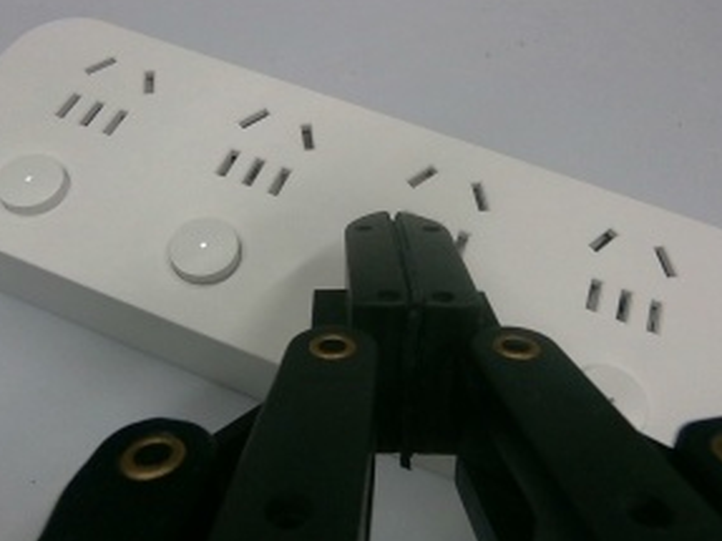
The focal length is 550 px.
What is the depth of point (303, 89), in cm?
13.5
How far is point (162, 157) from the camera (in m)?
0.12
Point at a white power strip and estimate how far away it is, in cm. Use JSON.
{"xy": [144, 182], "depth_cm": 12.1}
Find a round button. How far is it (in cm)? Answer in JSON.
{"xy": [205, 245], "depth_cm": 11.3}
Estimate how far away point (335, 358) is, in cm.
7.4
